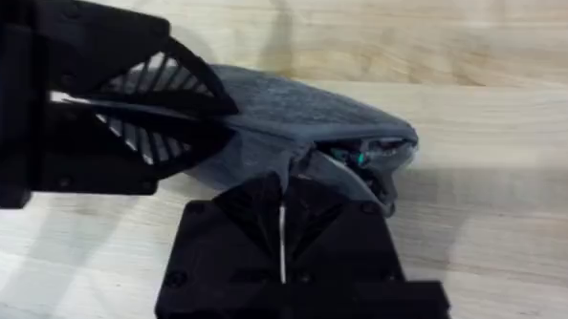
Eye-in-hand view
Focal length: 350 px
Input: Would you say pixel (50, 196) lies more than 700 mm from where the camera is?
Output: no
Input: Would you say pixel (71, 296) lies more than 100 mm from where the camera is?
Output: yes
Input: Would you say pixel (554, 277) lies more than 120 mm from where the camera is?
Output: yes
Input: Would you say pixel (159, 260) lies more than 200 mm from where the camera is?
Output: yes
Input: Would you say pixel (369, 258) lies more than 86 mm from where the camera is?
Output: yes
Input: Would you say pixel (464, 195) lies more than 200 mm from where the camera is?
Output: yes
